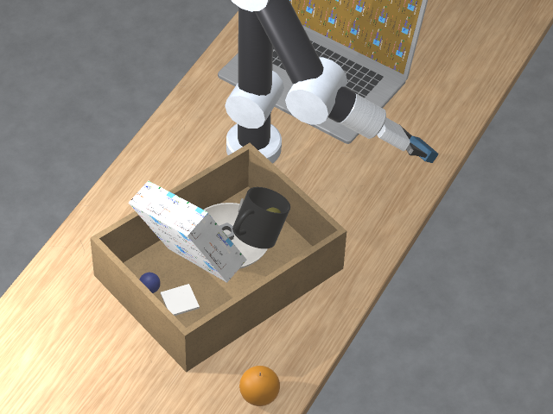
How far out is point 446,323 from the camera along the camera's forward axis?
401.3 cm

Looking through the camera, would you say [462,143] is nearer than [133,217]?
No

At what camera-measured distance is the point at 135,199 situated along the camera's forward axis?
3.10 metres

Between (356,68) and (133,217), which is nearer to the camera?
(133,217)

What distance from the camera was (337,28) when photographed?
3586 millimetres

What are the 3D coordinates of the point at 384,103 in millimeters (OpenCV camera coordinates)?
(236, -228, 3496)

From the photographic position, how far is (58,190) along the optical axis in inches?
167.93

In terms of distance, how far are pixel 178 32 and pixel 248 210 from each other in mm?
1674

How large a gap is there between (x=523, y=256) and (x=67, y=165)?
124.4 cm

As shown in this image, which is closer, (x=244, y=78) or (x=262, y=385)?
(x=262, y=385)

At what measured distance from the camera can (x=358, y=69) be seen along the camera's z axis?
3.56 meters

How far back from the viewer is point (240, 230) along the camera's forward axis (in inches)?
123.48

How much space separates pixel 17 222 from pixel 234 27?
35.90 inches

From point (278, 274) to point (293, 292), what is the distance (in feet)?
0.32

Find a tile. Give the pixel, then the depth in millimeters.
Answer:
[180, 299], 3140 millimeters

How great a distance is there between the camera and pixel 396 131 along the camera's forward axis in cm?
313.4

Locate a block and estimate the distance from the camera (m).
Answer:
(424, 148), 3.172 m

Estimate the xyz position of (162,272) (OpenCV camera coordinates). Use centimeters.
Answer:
(-22.7, 13.1, 319.0)

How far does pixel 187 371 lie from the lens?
303.9cm
